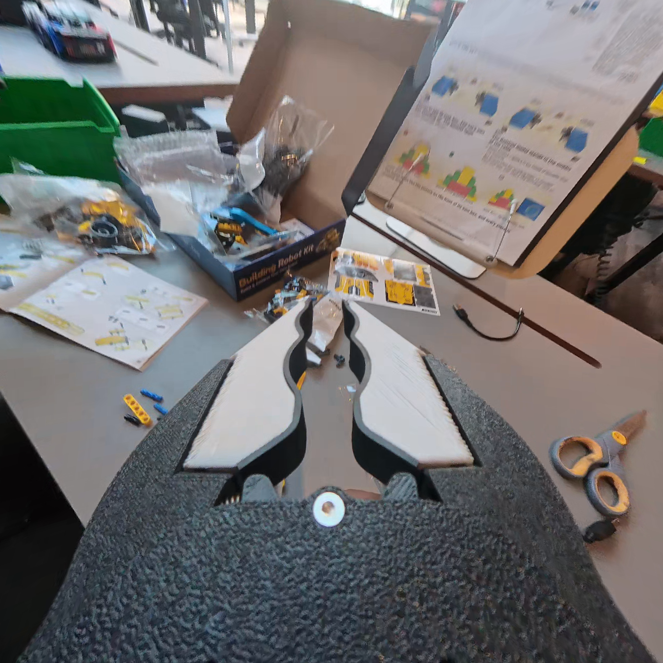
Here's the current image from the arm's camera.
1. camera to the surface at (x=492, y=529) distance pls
approx. 4.9 cm
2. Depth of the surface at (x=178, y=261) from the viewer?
approx. 42.7 cm
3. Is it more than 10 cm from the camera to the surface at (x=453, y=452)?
no
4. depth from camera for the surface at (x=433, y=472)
approx. 6.2 cm
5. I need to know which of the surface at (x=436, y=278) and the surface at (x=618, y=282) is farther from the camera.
the surface at (x=618, y=282)
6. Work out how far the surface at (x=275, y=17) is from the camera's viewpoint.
approx. 48.5 cm
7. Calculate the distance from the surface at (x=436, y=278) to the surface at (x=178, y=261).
approx. 44.1 cm
